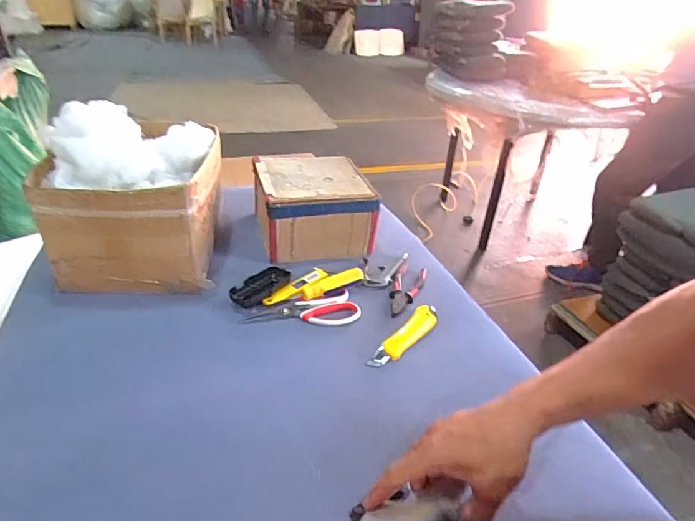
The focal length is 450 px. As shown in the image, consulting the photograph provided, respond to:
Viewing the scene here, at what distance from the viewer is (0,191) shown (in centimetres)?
193.6

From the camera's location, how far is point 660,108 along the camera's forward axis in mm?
1906

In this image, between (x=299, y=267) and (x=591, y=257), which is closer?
(x=299, y=267)

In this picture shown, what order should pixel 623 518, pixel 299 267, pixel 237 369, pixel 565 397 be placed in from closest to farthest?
pixel 565 397 → pixel 623 518 → pixel 237 369 → pixel 299 267

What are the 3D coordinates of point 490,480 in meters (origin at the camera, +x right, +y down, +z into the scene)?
(0.116, 0.180, 0.377)

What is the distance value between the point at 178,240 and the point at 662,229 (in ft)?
5.427

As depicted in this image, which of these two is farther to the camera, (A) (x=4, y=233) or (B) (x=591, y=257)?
(B) (x=591, y=257)

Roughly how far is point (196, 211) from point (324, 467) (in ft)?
1.376

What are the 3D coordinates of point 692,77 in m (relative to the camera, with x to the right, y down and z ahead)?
(1.271, -0.677, 1.755)

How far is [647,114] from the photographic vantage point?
193.4cm

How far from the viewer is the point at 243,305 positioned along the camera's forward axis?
28.66 inches

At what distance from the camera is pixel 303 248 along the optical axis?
0.859m

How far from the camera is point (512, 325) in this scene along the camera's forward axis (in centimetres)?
206.8

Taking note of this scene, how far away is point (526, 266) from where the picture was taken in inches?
95.48

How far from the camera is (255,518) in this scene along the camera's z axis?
0.454 m

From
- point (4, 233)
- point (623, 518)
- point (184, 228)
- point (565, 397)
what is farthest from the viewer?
point (4, 233)

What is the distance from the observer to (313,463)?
51.0 centimetres

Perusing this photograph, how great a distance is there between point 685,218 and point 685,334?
154.2 centimetres

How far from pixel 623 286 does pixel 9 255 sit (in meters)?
2.264

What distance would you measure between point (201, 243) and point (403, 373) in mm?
381

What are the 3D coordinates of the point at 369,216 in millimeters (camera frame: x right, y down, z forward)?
(39, -82, 851)

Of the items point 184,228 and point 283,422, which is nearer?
point 283,422

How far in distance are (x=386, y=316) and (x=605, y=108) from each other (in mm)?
1627
